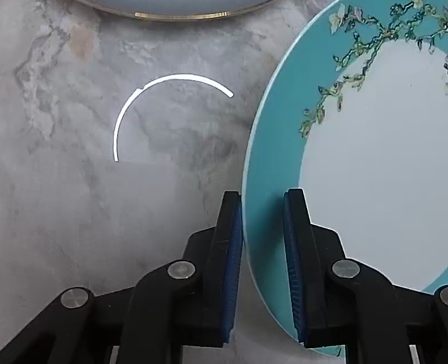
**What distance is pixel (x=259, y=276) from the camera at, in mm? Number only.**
126

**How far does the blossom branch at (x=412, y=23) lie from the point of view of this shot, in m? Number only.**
0.140

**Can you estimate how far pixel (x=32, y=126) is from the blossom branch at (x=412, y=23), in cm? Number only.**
19.1

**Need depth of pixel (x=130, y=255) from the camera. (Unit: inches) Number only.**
6.2

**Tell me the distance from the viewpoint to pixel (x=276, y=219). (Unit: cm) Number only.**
12.8

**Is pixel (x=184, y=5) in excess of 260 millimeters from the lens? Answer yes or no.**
No

